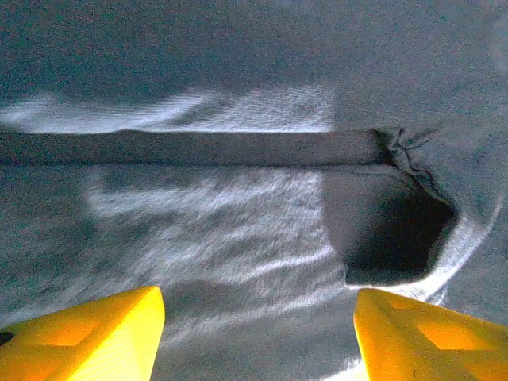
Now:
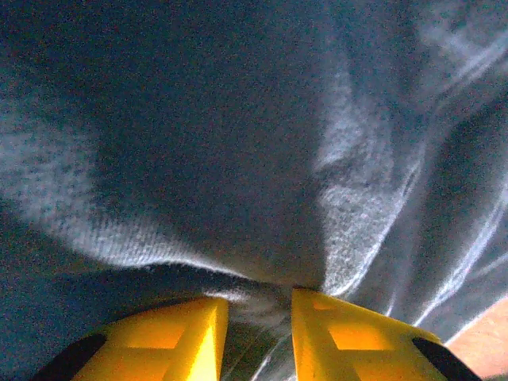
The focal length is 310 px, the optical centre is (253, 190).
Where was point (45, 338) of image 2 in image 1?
out of view
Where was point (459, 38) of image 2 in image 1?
out of view
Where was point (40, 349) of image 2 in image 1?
out of view
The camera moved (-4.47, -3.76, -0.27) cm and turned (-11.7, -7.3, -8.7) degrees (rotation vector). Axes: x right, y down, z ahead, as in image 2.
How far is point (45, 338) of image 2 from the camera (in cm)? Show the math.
Match in image 1: out of view, so can't triangulate
Depth ≈ 7.2 cm
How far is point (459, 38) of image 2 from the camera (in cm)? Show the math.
Match in image 1: out of view, so can't triangulate
Depth ≈ 7.2 cm
